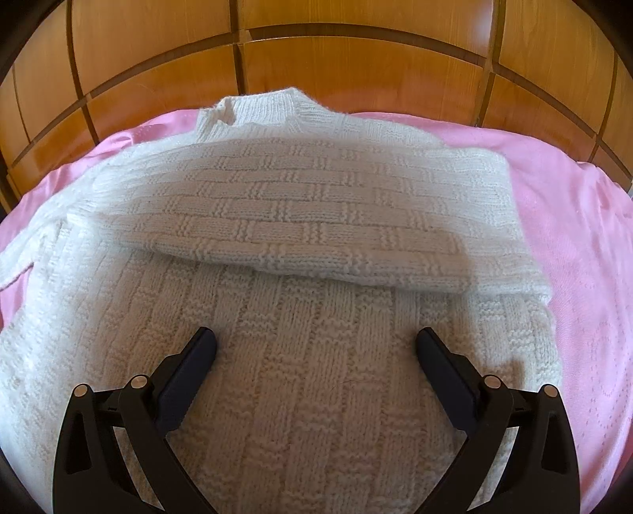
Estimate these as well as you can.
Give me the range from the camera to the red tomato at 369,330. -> I don't see any red tomato in this image.
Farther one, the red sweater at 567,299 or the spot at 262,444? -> I can't tell, because I don't see any red sweater.
Locate a small white knitted sweater and estimate the distance from the camera (m). -> 301,222, 0.118 m
